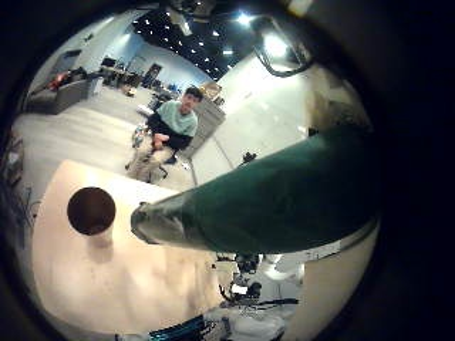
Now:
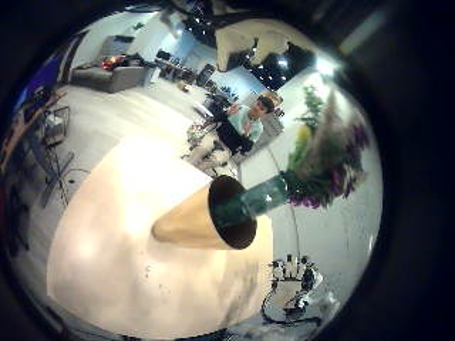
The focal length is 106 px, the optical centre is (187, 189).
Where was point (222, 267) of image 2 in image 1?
[164, 259]
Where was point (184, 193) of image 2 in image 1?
hidden
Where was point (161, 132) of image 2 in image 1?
[105, 144]
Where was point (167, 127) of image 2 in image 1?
[110, 137]
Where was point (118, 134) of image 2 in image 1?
[64, 156]
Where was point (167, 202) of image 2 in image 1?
hidden
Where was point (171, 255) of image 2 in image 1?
[108, 256]
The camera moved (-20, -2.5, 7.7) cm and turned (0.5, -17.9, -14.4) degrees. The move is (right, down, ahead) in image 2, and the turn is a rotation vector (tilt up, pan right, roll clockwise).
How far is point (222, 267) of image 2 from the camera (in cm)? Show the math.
Same point in image 1: (164, 259)
Lens distortion: too large to triangulate
Depth ~ 37.8 cm
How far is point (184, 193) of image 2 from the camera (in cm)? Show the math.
Same point in image 1: hidden, so can't triangulate
Depth ~ 43.6 cm
